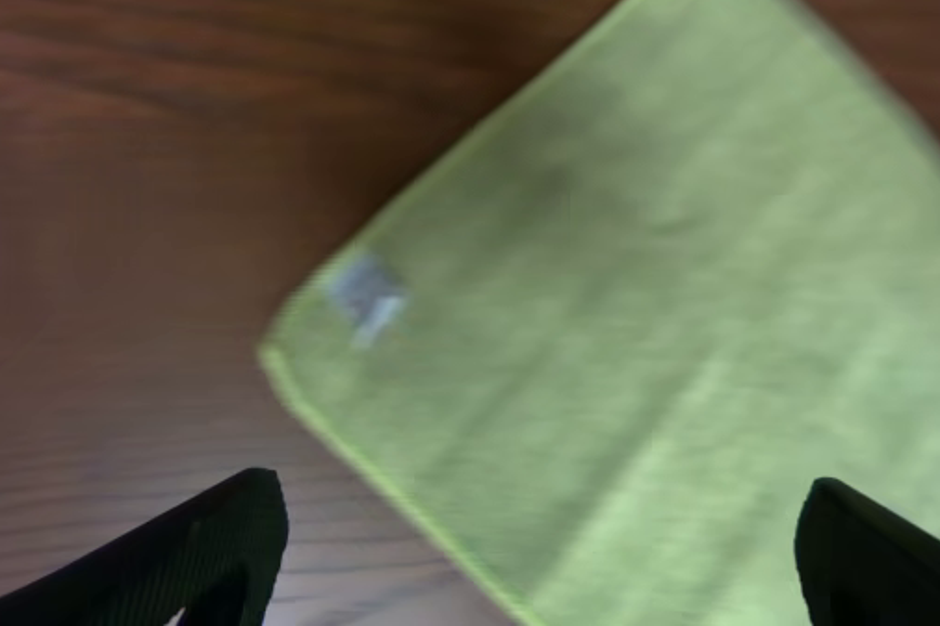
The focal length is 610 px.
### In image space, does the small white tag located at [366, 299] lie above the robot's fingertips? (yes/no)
yes

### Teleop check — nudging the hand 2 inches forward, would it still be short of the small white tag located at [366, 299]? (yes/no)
yes

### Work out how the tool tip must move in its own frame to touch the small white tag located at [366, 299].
left: 2.5 inches, down: 1.2 inches and forward: 5.3 inches

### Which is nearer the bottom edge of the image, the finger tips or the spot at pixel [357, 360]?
the finger tips

